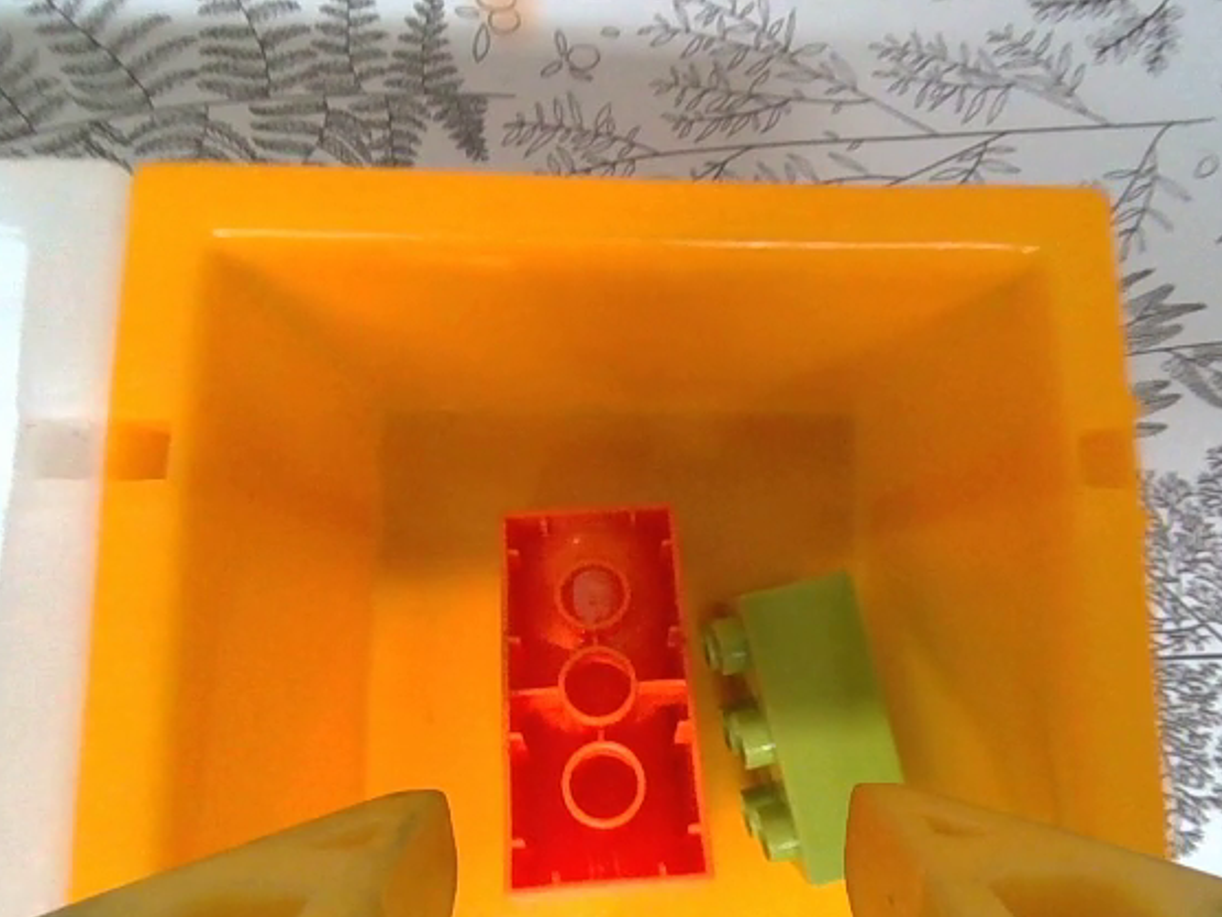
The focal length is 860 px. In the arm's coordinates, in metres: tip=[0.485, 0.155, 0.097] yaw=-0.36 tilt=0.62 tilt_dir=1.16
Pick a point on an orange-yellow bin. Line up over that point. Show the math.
Orange-yellow bin: at (374, 363)
Spot straight below the gripper: (641, 777)
Gap right in the image ≈ -0.043 m
Gap up in the image ≈ 0.067 m
Image right, in the arm's axes = (cos(yaw), sin(yaw)) = (cos(-0.36), sin(-0.36)) = (0.936, -0.352)
Image up, in the arm's axes = (-sin(yaw), cos(yaw)) = (0.352, 0.936)
Move = gap right · image right + gap up · image up = -0.043 · (0.936, -0.352) + 0.067 · (0.352, 0.936) = (-0.017, 0.078) m
Goal = tip + move = (0.485, 0.155) + (-0.017, 0.078) = (0.468, 0.233) m
Distance to move = √((-0.017)² + 0.078²) = 0.080 m
Lined up before the move (within 0.02 m)? 0.080 ≥ 0.02, so no
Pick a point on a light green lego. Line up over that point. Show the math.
Light green lego: at (814, 722)
Spot straight below the gripper: (641, 777)
Gap right in the image ≈ 0.027 m
Gap up in the image ≈ 0.007 m
Image right, in the arm's axes = (cos(yaw), sin(yaw)) = (cos(-0.36), sin(-0.36)) = (0.936, -0.352)
Image up, in the arm's axes = (-sin(yaw), cos(yaw)) = (0.352, 0.936)
Move = gap right · image right + gap up · image up = 0.027 · (0.936, -0.352) + 0.007 · (0.352, 0.936) = (0.028, -0.003) m
Goal = tip + move = (0.485, 0.155) + (0.028, -0.003) = (0.513, 0.152) m
Distance to move = √(0.028² + (-0.003)²) = 0.028 m
Lined up before the move (within 0.02 m)? 0.028 ≥ 0.02, so no
